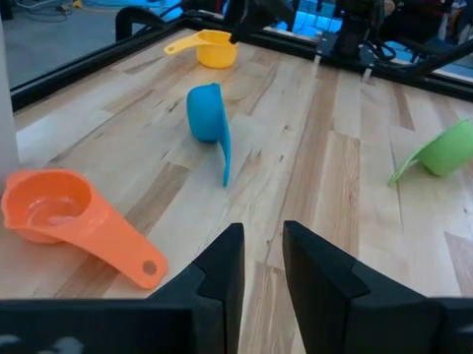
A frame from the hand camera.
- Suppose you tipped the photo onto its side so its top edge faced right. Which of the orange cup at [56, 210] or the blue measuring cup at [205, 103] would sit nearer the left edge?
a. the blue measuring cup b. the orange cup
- b
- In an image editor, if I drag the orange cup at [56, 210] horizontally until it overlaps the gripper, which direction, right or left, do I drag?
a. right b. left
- a
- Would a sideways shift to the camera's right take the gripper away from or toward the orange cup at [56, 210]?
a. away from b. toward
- a
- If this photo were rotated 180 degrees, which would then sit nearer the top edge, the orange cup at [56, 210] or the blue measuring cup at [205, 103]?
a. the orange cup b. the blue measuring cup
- a
